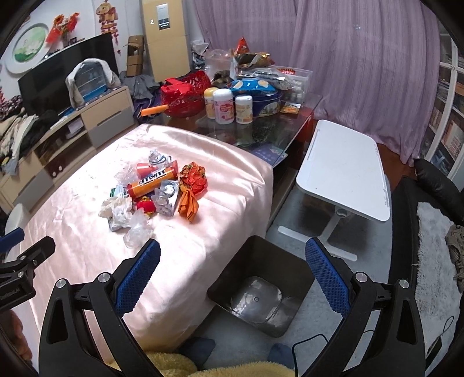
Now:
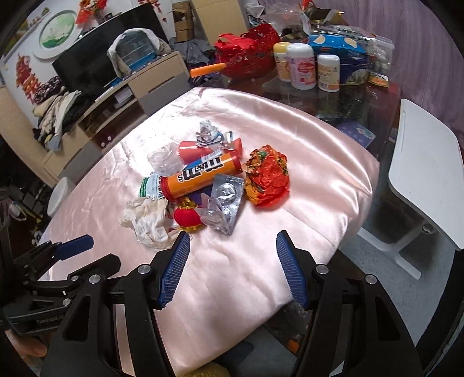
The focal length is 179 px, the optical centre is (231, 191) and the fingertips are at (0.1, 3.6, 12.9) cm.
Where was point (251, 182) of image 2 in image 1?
[183, 183]
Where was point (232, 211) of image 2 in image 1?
[172, 201]
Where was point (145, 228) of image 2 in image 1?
[120, 211]
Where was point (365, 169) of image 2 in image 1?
[259, 170]
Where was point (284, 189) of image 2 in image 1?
[204, 186]
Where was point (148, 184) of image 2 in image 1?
[116, 192]
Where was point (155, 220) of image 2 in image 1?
[125, 207]
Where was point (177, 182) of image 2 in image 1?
[138, 186]
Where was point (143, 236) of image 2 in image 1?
[119, 215]
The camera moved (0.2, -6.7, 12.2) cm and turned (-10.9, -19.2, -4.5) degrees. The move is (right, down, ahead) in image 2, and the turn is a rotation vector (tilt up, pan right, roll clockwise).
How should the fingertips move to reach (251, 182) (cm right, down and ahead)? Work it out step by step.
In image 1: (183, 183)
Lens distortion: small
With the camera's turn undone = (183, 183) rotated by (10.9, 19.2, 4.5) degrees = (246, 147)
Parallax in y = 147 - 182 = -35 px
Pixels from centre = 147 - 191 = -44 px
Depth = (focal length * move down - pixels from centre * move ahead) / parallax = (179 * (-6.7) - (-44) * 12.2) / (-35) = (-1199.3 - (-536.8)) / (-35) = -662.5 / (-35) = 18.9 cm
Right of the camera = (x - centre x) * depth / focal length = (251 - 231) * 18.9 / 179 = 2.1 cm
Down from the camera = (y - centre y) * depth / focal length = (182 - 191) * 18.9 / 179 = -1.0 cm
Offset = (right, down, depth) - fingertips = (2.1, -1.0, 18.9) - (0.1, 3.6, 12.9) = (2.0, -4.6, 6.0) cm
Would the fingertips close on that exact spot? no
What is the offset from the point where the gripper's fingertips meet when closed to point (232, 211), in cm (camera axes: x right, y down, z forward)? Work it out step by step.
In image 1: (172, 201)
Lens distortion: small
With the camera's turn undone = (172, 201) rotated by (10.9, 19.2, 4.5) degrees = (235, 165)
Parallax in y = 165 - 211 = -46 px
Pixels from centre = 165 - 191 = -26 px
Depth = (focal length * move down - pixels from centre * move ahead) / parallax = (179 * (-6.7) - (-26) * 12.2) / (-46) = (-1199.3 - (-317.2)) / (-46) = -882.1 / (-46) = 19.2 cm
Right of the camera = (x - centre x) * depth / focal length = (232 - 231) * 19.2 / 179 = 0.1 cm
Down from the camera = (y - centre y) * depth / focal length = (211 - 191) * 19.2 / 179 = 2.1 cm
Offset = (right, down, depth) - fingertips = (0.1, 2.1, 19.2) - (0.1, 3.6, 12.9) = (0.0, -1.5, 6.3) cm
Would the fingertips close on that exact spot? no
